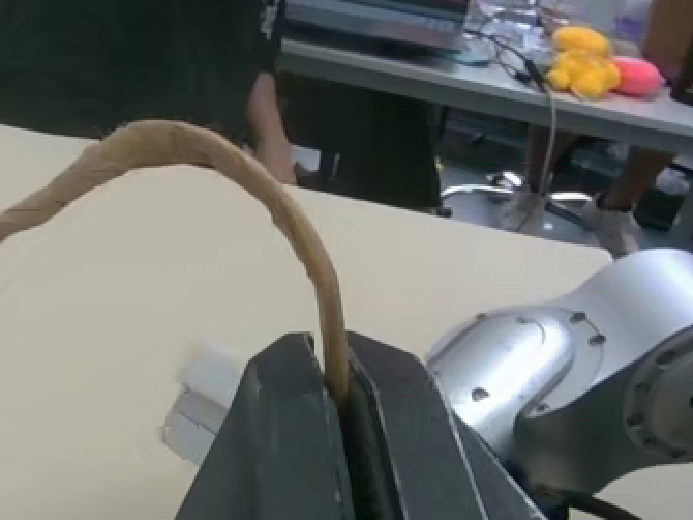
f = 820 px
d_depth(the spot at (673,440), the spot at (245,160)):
174 mm.
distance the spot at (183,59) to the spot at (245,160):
898 mm.
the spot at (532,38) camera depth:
1379 mm.
